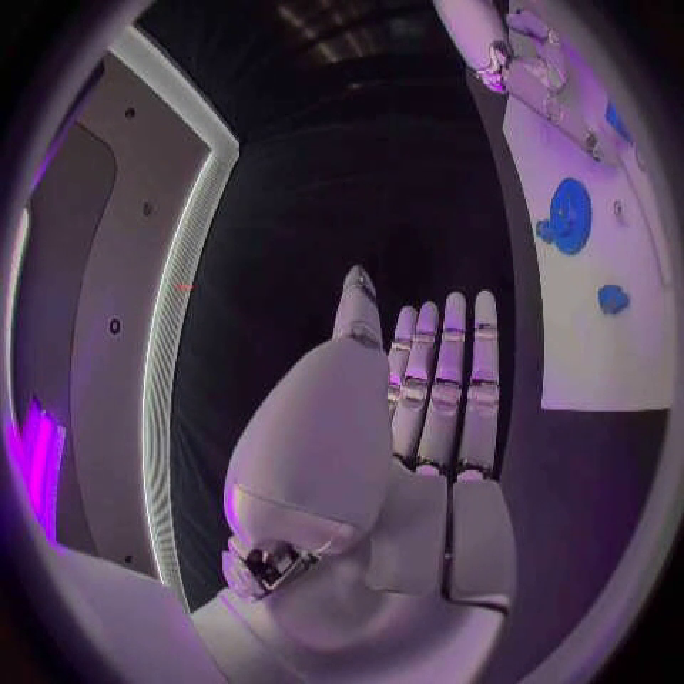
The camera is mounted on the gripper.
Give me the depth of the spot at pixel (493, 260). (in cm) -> 49.9 cm.
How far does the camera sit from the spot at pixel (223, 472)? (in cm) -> 71.9 cm.
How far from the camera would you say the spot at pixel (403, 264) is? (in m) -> 0.626 m.
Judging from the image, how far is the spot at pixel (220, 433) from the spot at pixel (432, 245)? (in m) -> 1.080 m.
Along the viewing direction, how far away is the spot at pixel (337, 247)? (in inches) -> 28.8 in.
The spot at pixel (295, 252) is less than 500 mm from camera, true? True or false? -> False.
